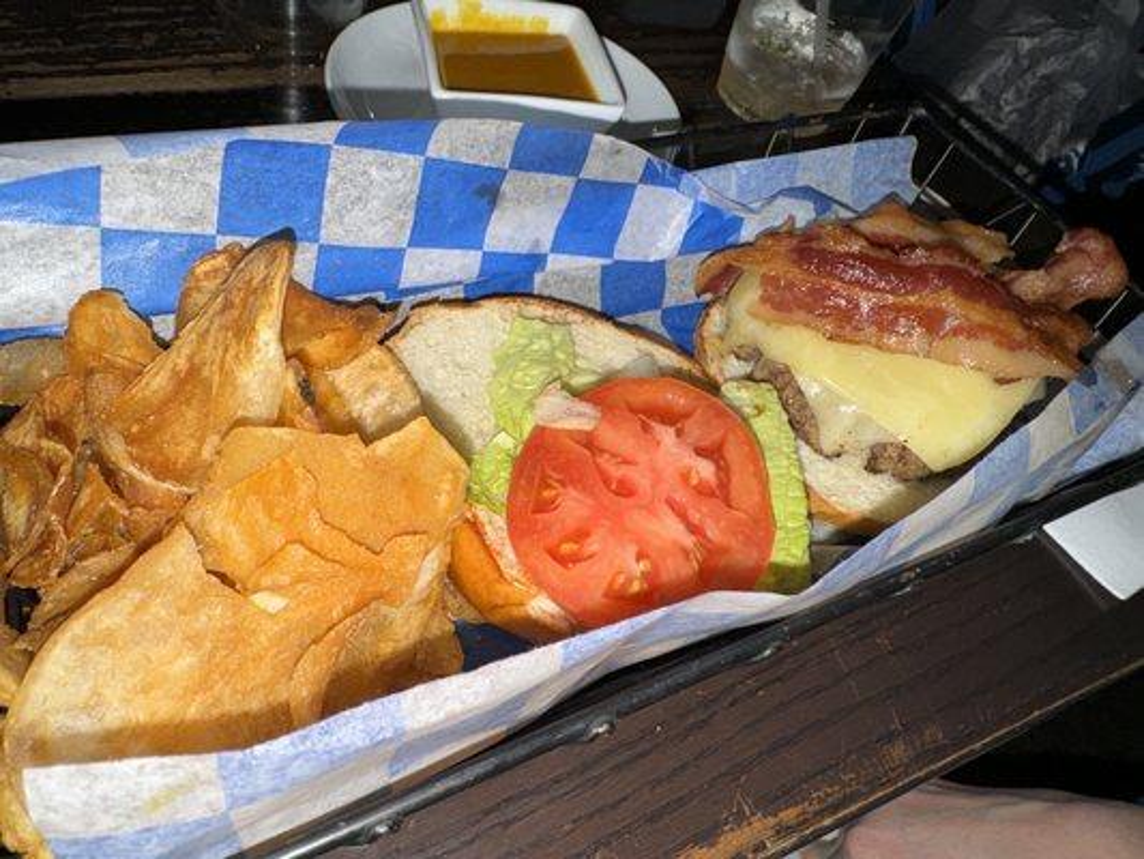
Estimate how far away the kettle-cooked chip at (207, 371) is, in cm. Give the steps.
Opposite edges: (294, 244), (103, 461)
Real size ≈ 6.4 cm
Size in the image = √((294 - 103)² + (461 - 244)²) = 289 px
Focal length ≈ 990 px
Distance = focal length × real size / size in the image = 990 × 6.4 / 289 = 21.9 cm
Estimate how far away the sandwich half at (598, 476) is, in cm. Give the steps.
Opposite edges: (392, 334), (807, 580)
Real size ≈ 13.5 cm
Size in the image = √((807 - 392)² + (580 - 334)²) = 482 px
Distance = focal length × real size / size in the image = 990 × 13.5 / 482 = 27.7 cm
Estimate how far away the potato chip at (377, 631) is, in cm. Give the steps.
Opposite edges: (292, 723), (449, 597)
Real size ≈ 4.4 cm
Size in the image = √((449 - 292)² + (723 - 597)²) = 201 px
Distance = focal length × real size / size in the image = 990 × 4.4 / 201 = 21.7 cm
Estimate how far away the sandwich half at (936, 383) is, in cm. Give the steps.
Opposite edges: (694, 286), (1126, 286)
Real size ≈ 14.0 cm
Size in the image = 1126 - 694 = 432 px
Distance = focal length × real size / size in the image = 990 × 14.0 / 432 = 32.1 cm
